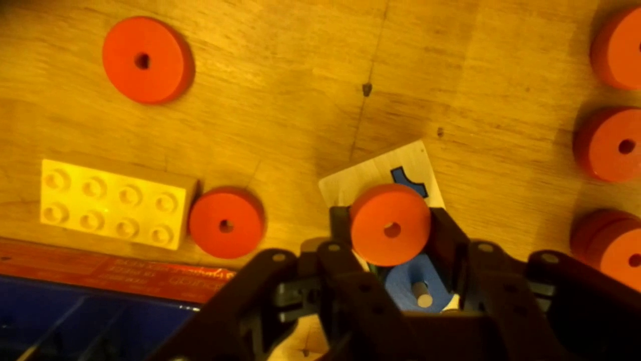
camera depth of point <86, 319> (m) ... 0.170
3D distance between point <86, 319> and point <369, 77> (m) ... 0.173
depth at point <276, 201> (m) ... 0.190
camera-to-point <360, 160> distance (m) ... 0.181
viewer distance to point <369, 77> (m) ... 0.174
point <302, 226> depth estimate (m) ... 0.194
